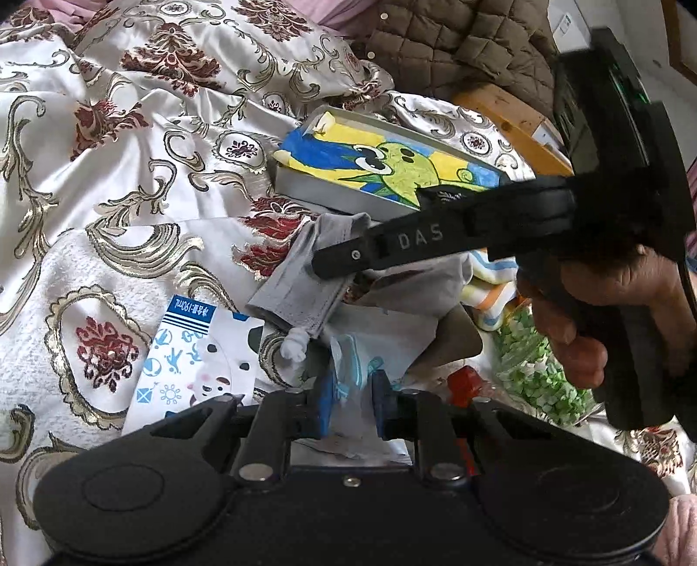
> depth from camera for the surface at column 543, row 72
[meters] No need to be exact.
Approx. 0.70 meters.
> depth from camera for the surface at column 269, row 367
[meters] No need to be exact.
Approx. 0.16 meters.
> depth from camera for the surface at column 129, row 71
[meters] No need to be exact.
Approx. 0.28 meters.
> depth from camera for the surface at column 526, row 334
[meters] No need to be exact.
Approx. 0.31 meters.
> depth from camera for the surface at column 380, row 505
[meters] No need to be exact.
Approx. 0.05 meters.
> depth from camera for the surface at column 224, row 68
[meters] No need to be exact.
Approx. 0.38 meters.
